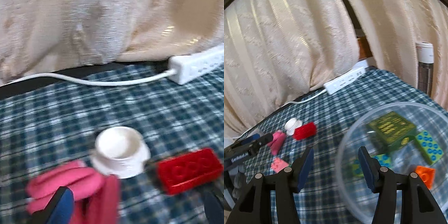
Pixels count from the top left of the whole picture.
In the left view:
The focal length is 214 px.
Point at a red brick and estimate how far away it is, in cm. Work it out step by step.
Location: (189, 171)
Opposite edges: (185, 153), (196, 187)
Apparent span = sqrt((196 - 185)^2 + (187 - 153)^2) = 36 px
True span ≈ 3.7 cm
Distance from the camera = focal length * true span / apparent span = 214 * 3.7 / 36 = 22.0 cm
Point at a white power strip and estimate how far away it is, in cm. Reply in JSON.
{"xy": [201, 62], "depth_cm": 36.2}
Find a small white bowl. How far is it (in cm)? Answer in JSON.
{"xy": [120, 151], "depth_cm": 22.7}
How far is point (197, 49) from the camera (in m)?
0.340
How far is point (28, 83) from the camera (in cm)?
34.8
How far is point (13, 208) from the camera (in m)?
0.186
